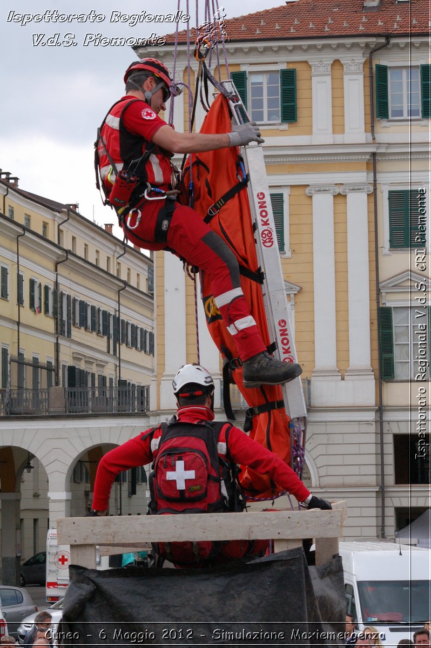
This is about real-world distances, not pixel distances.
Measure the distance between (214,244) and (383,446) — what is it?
30.6 m

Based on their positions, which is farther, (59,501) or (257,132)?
(59,501)

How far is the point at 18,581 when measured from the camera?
152 feet

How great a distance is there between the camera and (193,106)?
6.93m

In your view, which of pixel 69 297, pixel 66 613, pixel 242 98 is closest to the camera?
pixel 66 613

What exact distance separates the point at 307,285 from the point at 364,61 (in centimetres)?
725

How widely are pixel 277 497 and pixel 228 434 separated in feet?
2.84

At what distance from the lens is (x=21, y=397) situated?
40281 millimetres

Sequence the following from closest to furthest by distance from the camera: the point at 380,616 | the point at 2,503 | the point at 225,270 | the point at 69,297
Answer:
the point at 225,270
the point at 380,616
the point at 2,503
the point at 69,297

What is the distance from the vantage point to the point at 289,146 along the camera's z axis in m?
36.6

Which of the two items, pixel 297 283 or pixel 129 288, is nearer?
pixel 297 283

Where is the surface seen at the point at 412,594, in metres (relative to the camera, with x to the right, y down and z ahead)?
(2.78, 3.81, 16.41)

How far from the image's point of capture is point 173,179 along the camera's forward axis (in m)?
6.41

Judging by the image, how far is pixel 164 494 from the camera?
548cm

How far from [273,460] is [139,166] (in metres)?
1.81

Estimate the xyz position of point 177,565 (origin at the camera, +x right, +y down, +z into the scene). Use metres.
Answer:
(-0.18, 1.14, 5.49)

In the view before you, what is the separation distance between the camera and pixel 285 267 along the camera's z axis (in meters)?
36.9

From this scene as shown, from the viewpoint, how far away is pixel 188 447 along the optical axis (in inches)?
216

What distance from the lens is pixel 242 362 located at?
638 centimetres

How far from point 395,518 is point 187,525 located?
32.1 metres

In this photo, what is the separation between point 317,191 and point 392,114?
134 inches

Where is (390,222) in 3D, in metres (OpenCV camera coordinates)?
(5.44, -3.16, 36.25)

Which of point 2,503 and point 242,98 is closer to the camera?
point 242,98
